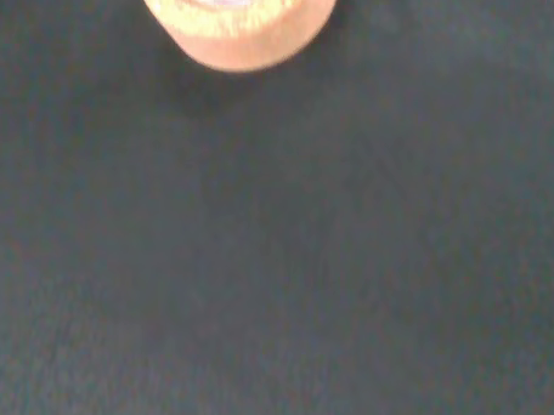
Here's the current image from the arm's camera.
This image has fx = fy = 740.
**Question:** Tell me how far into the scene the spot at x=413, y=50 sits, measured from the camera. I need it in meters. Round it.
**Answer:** about 0.29 meters

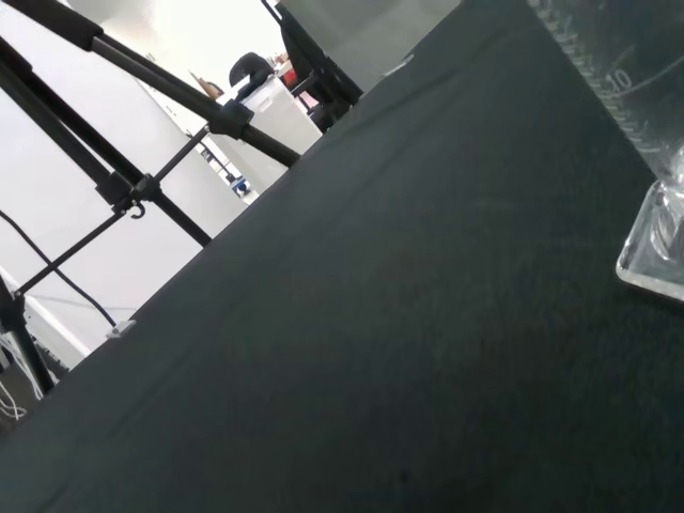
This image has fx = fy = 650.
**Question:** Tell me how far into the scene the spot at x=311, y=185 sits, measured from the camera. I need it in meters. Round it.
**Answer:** about 0.53 meters

